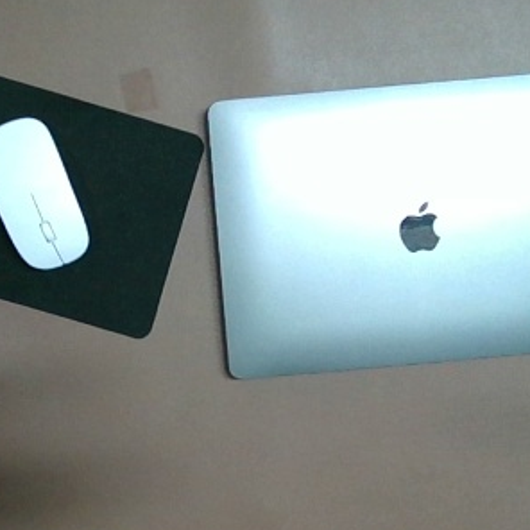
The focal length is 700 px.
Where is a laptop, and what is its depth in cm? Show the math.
Pixel: (405, 224)
Edges: (408, 86), (431, 361)
Apparent size = √((431 − 408)² + (361 − 86)²) = 276 px
Physical size ≈ 20.9 cm
Distance from the camera = focal length × physical size ÷ apparent size = 700 × 20.9 ÷ 276 = 53.0 cm
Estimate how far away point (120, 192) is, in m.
0.53
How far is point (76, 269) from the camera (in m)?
0.54
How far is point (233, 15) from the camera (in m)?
0.51
